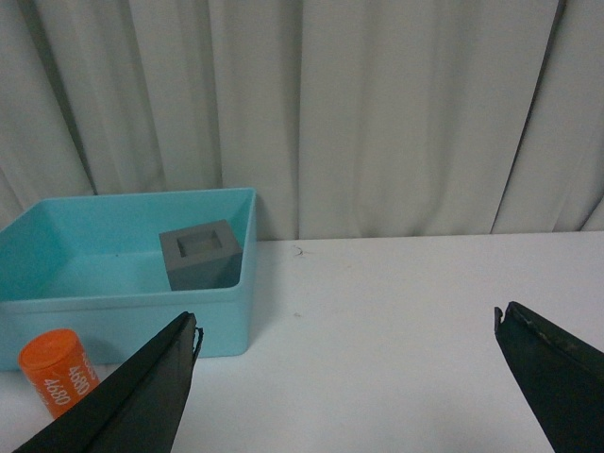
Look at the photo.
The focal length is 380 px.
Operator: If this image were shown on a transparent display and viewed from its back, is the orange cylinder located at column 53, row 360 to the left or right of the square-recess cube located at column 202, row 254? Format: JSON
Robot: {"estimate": "right"}
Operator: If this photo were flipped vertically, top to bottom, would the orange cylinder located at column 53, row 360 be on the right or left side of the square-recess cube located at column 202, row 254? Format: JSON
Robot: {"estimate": "left"}
